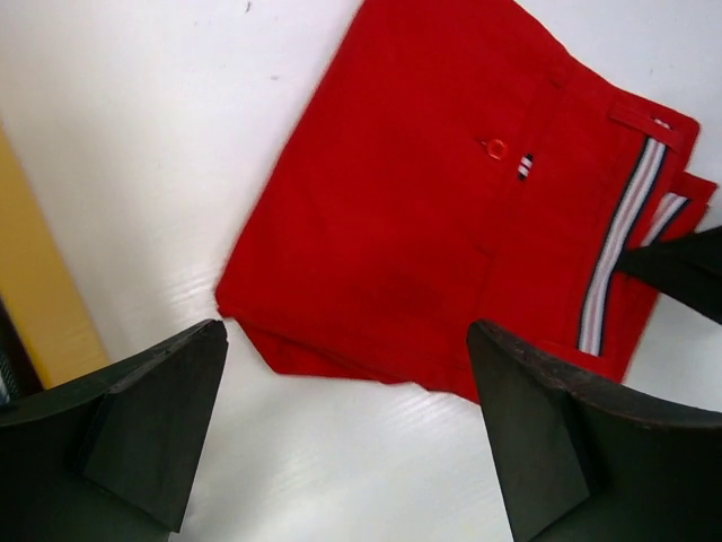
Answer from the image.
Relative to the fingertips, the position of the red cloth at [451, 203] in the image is higher.
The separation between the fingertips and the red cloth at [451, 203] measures 17 cm.
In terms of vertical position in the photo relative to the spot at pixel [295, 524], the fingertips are further up.
